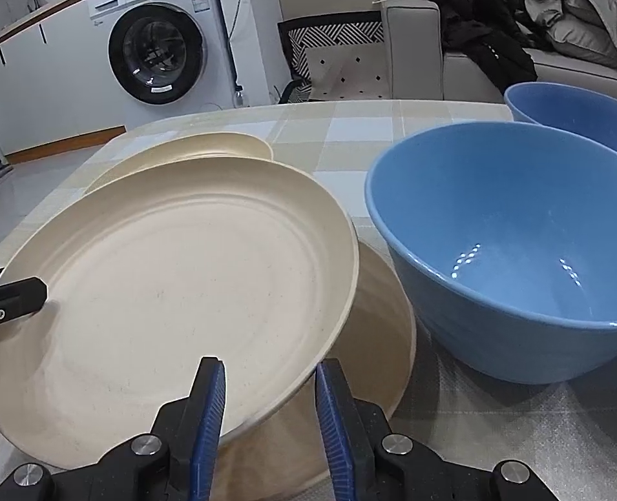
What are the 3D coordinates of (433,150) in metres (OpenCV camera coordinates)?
(0.080, -0.063, 0.237)

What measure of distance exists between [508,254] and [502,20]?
1.534 m

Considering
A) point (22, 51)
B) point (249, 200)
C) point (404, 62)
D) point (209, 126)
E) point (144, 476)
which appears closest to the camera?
point (144, 476)

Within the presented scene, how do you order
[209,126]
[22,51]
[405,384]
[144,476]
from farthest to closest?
[22,51] → [209,126] → [405,384] → [144,476]

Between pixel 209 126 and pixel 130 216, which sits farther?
pixel 209 126

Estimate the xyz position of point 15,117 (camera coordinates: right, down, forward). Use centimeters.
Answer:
(-196.3, -96.1, 204.7)

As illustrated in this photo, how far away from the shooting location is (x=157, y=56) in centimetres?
172.4

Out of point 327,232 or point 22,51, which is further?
point 22,51

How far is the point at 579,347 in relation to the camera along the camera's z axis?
0.383 feet

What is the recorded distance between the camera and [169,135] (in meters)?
0.559

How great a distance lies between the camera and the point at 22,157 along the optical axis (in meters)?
2.259

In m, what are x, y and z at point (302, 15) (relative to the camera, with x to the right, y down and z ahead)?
(-0.003, -1.338, 1.973)

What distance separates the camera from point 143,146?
535 millimetres

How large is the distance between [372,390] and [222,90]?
1.822 m

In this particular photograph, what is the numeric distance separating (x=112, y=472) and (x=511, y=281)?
0.244 meters

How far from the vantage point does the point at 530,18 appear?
4.511 ft

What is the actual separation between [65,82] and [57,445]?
243.4cm

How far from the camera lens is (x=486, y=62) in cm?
124.6

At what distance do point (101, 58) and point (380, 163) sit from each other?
2.162m

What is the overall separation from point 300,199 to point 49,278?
0.522 feet

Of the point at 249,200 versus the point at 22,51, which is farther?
the point at 22,51

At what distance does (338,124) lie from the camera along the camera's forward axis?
1.625ft
